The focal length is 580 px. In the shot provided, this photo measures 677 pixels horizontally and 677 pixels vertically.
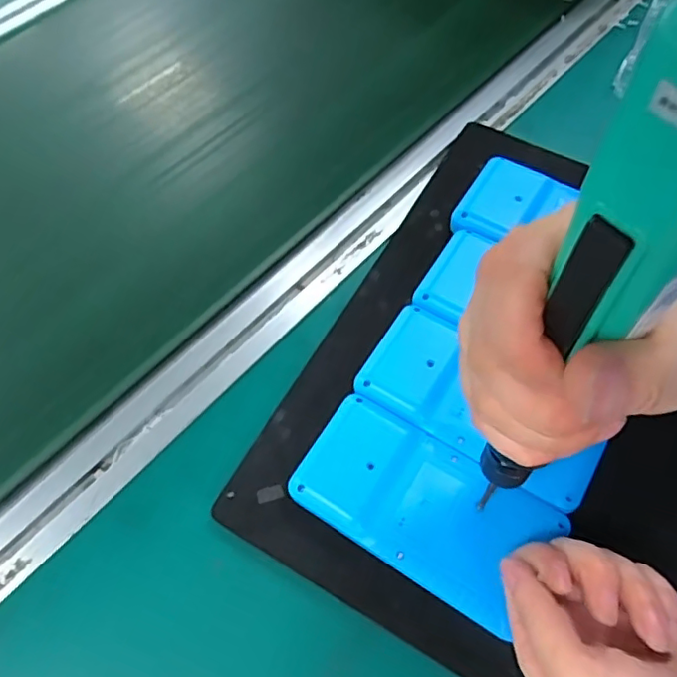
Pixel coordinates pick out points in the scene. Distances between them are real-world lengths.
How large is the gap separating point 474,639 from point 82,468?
0.246 m

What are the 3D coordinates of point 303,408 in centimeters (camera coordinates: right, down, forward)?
(-2.1, 4.2, 34.5)

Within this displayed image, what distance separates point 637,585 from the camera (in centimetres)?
24.4

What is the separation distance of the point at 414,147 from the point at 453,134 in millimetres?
35

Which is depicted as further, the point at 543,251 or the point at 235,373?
the point at 235,373

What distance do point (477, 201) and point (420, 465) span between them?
0.188 meters

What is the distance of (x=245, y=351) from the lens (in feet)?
1.275

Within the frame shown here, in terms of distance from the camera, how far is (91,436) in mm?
363

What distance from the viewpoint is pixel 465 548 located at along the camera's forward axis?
0.949 feet

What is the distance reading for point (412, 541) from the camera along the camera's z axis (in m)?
0.294

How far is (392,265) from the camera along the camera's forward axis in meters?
0.394

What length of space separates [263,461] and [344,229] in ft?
0.606

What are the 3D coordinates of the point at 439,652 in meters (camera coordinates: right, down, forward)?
(0.050, 0.156, 0.286)

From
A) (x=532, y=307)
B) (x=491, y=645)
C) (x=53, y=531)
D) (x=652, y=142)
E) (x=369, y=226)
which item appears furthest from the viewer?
(x=369, y=226)

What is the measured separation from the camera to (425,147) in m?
0.466

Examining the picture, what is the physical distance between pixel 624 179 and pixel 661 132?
12 millimetres

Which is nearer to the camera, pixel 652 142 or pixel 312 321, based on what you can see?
pixel 652 142

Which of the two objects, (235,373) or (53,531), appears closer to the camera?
(53,531)

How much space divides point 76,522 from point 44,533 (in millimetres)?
19

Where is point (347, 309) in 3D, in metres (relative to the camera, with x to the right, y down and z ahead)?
(0.006, -0.020, 0.383)

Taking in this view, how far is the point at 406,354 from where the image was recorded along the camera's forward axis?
0.339 m

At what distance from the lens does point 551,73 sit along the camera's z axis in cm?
49.8

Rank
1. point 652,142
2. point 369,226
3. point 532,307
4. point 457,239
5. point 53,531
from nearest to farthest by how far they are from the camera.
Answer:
point 652,142, point 532,307, point 53,531, point 457,239, point 369,226
